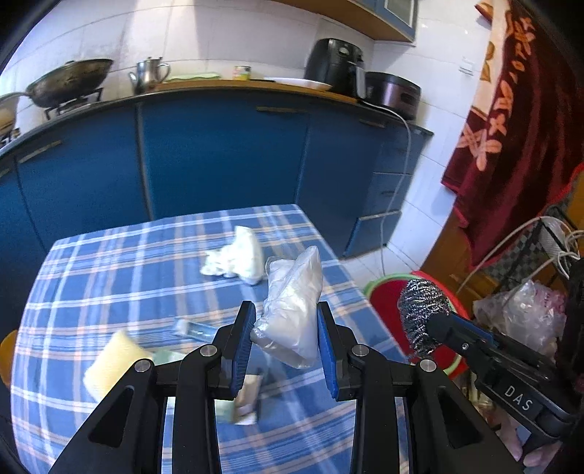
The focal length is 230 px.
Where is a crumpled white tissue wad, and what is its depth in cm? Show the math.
Location: (237, 255)
Endpoints: (231, 277), (242, 226)
Apparent span = sqrt((242 - 231)^2 + (277 - 226)^2) = 52 px
True span ≈ 6.8 cm
Distance = focal length * true span / apparent span = 230 * 6.8 / 52 = 30.1 cm
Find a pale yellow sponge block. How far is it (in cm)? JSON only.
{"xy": [111, 361], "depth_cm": 15.3}
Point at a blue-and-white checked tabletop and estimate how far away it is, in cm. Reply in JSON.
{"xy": [110, 263], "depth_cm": 27.6}
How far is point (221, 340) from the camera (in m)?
0.09
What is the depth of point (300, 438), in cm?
15.4
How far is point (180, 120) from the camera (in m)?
0.41
